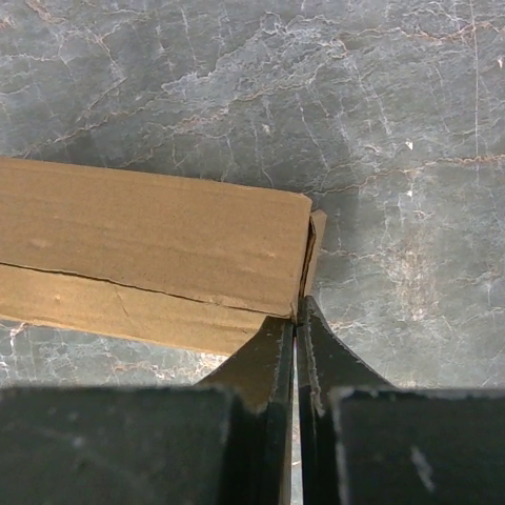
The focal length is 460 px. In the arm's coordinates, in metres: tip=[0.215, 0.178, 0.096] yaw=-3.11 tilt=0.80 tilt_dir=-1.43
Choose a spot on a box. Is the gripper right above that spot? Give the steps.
Box: pixel (143, 257)
Where the gripper would land: (317, 270)
Error right in the picture ~ -0.048 m
Error up in the picture ~ 0.017 m
Picture right, in the arm's axes = (cos(yaw), sin(yaw)) = (cos(-3.11), sin(-3.11)) = (-1.000, -0.032)
Picture up, in the arm's axes = (-sin(yaw), cos(yaw)) = (0.032, -1.000)
Move = error right * picture right + error up * picture up = -0.048 * (-1.000, -0.032) + 0.017 * (0.032, -1.000) = (0.049, -0.015) m
Goal = tip + move = (0.215, 0.178) + (0.049, -0.015) = (0.264, 0.163) m
Length of the move = sqrt(0.049**2 + (-0.015)**2) = 0.051 m
Lined up (within 0.02 m)? 0.051 >= 0.02, so no
